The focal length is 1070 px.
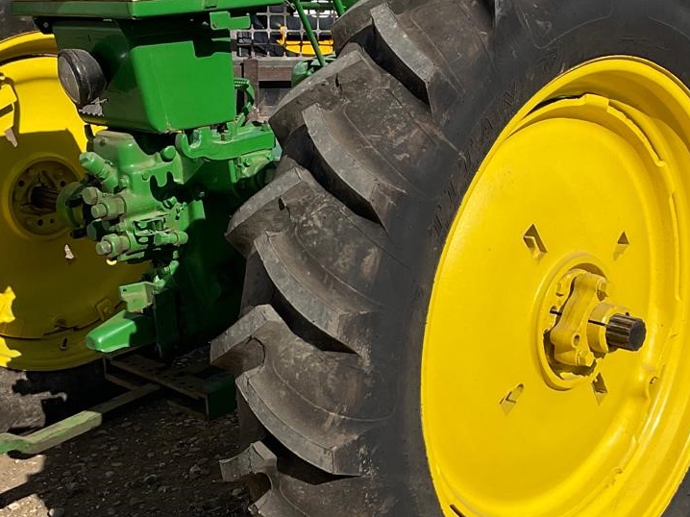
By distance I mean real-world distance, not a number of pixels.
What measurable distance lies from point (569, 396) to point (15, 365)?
1.87 metres

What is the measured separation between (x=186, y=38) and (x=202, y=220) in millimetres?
452

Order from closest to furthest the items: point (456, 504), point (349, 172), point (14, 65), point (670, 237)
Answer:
point (349, 172), point (456, 504), point (670, 237), point (14, 65)

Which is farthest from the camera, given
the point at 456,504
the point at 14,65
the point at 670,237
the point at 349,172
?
the point at 14,65

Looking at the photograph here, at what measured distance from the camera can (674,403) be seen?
2551mm

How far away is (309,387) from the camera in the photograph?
170 centimetres

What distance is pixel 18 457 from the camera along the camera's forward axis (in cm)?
354

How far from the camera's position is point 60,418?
347 cm

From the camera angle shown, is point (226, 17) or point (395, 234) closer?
point (395, 234)

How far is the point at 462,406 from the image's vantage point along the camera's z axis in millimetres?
2084

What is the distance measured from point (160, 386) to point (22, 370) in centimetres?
86

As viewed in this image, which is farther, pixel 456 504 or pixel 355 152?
pixel 456 504

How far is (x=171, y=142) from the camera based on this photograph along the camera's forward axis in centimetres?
266

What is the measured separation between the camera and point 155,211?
8.64 feet

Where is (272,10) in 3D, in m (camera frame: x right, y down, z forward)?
(-0.43, -1.49, 6.43)

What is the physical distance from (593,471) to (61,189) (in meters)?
1.88

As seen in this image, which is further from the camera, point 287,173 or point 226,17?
point 226,17

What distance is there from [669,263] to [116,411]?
1.54 metres

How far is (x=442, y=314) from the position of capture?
2007 millimetres

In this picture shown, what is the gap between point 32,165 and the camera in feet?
11.6

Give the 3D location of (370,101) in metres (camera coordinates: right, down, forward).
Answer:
(0.04, -0.26, 1.74)

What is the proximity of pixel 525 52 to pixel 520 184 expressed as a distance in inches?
13.8

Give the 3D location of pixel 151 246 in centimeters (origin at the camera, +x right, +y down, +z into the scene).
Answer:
(-47, -3, 267)
